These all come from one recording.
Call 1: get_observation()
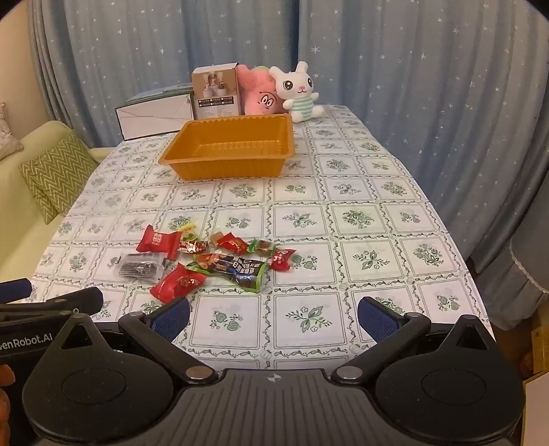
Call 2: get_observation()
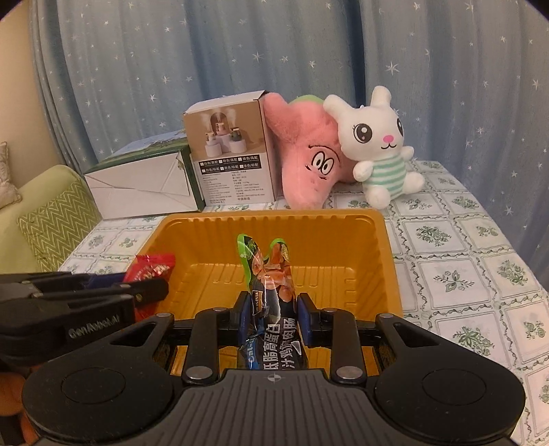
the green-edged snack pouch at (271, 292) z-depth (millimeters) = 137
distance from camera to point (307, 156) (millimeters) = 388
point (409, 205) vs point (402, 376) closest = point (402, 376)
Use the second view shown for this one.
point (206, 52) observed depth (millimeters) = 599
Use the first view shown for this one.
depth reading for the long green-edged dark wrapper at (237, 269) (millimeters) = 333
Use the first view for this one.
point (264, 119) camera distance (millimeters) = 577
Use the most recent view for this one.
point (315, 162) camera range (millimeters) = 389
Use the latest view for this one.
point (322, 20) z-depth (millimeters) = 379
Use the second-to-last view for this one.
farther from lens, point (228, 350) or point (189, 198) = point (189, 198)
